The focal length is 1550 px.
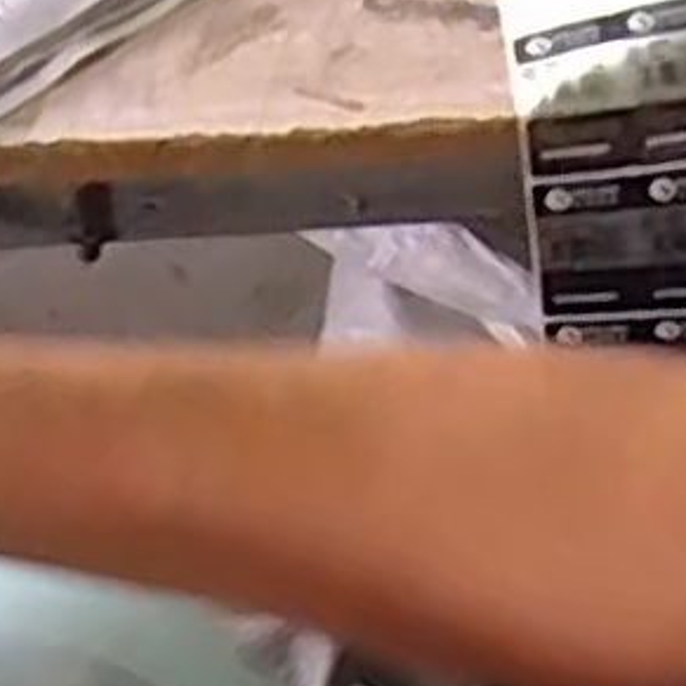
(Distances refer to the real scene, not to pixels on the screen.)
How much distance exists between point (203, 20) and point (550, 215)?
0.137 metres

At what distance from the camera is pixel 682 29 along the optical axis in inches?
20.27

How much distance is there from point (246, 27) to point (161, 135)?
0.060m

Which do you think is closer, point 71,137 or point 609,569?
point 609,569

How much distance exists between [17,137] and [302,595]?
0.862 feet

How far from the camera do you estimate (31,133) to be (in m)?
0.502

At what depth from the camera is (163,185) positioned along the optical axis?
517mm

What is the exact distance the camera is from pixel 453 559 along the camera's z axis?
0.933 feet

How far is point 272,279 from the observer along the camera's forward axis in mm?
748

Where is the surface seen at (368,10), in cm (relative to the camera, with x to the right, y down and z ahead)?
(0.9, -11.5, 54.3)

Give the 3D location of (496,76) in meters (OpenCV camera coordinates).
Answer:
(0.050, -0.088, 0.522)

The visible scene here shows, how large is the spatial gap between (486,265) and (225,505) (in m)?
0.340

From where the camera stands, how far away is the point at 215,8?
54.2cm

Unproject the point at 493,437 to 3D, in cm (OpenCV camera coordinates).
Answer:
(2.7, 1.7, 28.3)

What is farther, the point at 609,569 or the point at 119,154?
the point at 119,154

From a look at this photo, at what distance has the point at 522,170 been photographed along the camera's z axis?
0.522 m

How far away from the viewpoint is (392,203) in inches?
21.35

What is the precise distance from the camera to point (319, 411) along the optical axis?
0.280 m

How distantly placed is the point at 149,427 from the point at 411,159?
0.267 metres

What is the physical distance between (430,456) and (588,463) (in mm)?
29
